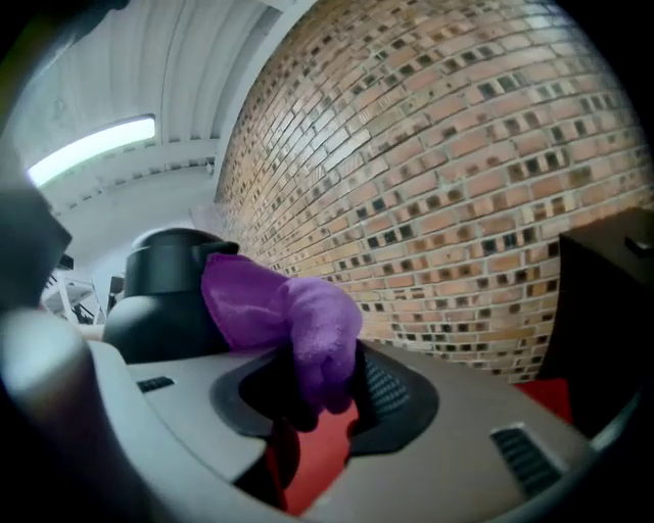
Quick one: depth of point (x=428, y=240)? Reply in plain English.

17.9 inches or so.

Please give distance of point (x=436, y=276) from point (x=281, y=233). Reply in plain English.

That's roughly 35.4 inches.

Estimate how far from the lens point (x=281, y=233) is. Reply in plain English.

Maybe 39.4 inches.

